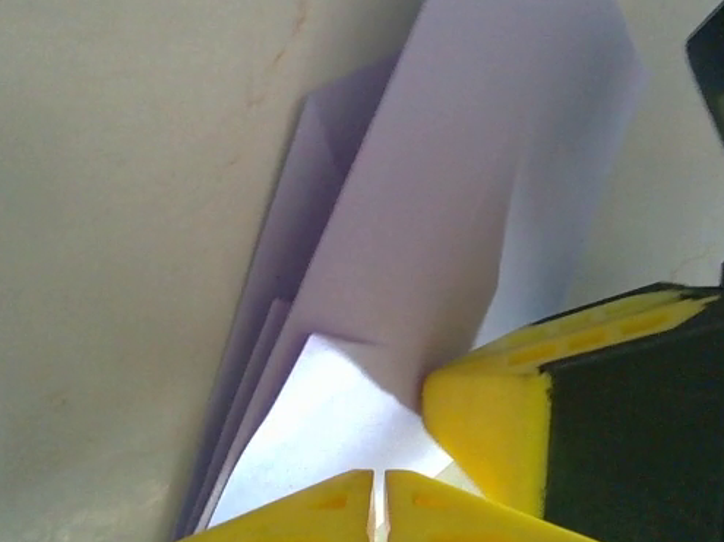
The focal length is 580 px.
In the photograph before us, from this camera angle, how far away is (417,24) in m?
0.130

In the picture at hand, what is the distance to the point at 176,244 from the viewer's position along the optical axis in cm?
10.7

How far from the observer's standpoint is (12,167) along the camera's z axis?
0.300 feet

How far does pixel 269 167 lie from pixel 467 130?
0.176ft

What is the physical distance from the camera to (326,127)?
12.1 centimetres

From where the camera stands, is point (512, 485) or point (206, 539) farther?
point (512, 485)

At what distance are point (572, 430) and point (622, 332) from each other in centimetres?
2.3

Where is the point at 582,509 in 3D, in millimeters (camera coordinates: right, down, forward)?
(43, 46, 109)

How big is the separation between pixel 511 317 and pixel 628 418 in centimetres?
6.0

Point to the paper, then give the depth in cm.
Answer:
[457,215], 14.5 cm

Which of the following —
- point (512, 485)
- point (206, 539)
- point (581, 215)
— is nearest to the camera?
point (206, 539)

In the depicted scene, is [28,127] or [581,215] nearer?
[28,127]

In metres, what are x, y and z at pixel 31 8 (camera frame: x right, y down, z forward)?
(-0.051, -0.041, 0.090)

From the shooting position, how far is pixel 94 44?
0.095 metres

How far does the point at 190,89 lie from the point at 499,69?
0.261 feet

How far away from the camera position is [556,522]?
111 mm

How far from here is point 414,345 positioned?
144 millimetres

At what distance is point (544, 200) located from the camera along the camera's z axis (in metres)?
0.162
